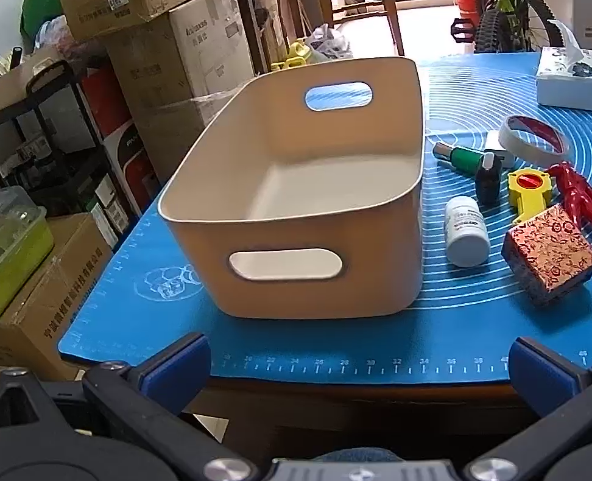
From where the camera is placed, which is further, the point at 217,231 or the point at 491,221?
the point at 491,221

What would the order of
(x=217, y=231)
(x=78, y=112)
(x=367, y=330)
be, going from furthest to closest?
(x=78, y=112)
(x=367, y=330)
(x=217, y=231)

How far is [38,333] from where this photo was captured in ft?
2.961

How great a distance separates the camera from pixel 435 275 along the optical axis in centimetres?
37.0

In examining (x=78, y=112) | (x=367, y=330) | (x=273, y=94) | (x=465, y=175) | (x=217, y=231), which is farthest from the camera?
(x=78, y=112)

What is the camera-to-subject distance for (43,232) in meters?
0.995

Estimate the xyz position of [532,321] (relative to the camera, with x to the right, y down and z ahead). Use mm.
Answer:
(177, 63, 306)

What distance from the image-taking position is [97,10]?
96.1cm

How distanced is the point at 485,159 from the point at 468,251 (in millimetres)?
116

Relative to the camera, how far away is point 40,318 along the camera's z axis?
0.916m

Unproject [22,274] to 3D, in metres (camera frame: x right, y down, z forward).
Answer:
(-0.650, 0.082, 0.928)

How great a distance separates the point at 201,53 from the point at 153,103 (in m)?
0.199

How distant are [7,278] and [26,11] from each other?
3.082ft

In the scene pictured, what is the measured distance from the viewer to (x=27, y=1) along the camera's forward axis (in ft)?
3.835

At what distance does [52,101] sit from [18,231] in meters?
0.425

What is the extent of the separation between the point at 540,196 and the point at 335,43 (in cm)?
178.4

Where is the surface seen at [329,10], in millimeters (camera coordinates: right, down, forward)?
(140, -1156, 2065)

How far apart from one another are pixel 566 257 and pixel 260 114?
0.381m

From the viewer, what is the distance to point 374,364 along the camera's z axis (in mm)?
320

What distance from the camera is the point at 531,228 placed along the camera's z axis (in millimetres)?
308

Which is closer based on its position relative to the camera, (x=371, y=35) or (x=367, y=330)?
(x=367, y=330)

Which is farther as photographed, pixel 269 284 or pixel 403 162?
pixel 403 162

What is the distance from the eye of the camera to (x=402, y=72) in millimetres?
476
